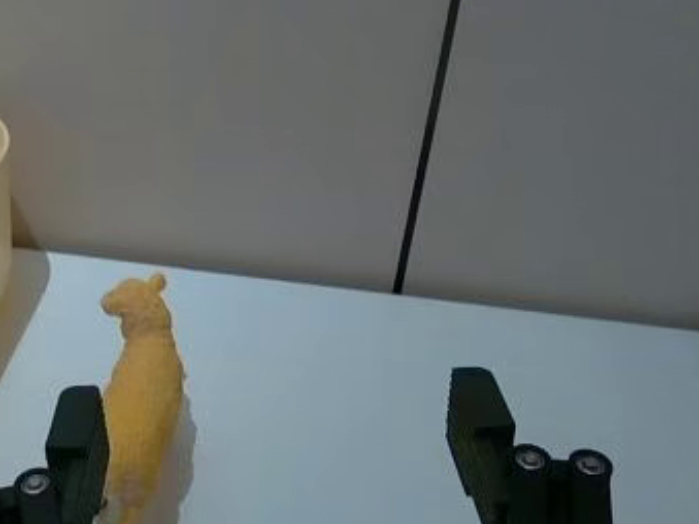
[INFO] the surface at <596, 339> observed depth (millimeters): 437
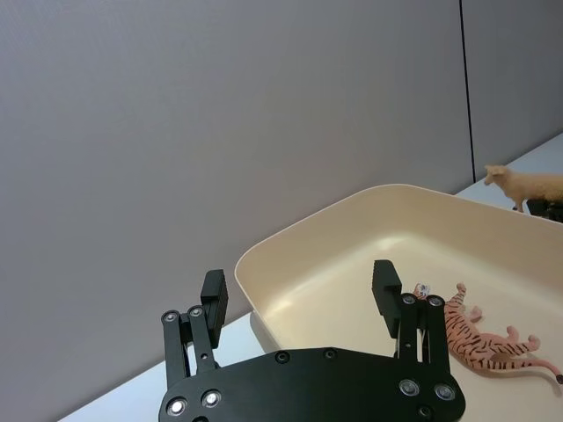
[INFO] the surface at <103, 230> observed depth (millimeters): 333
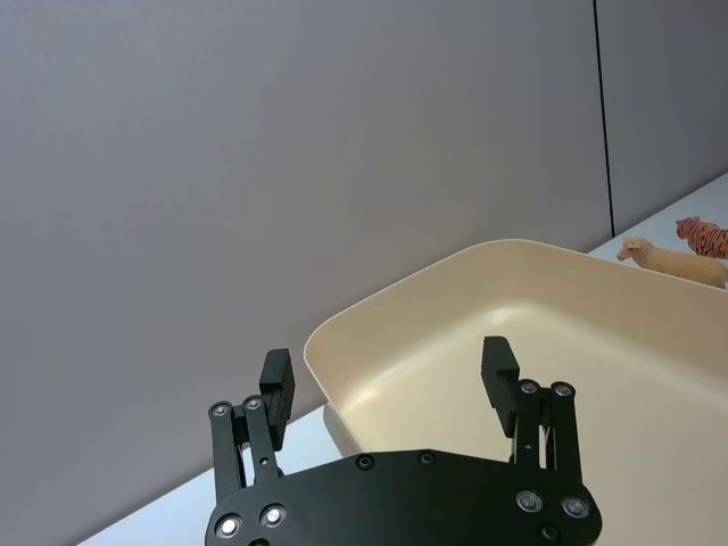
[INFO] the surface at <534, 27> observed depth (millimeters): 436
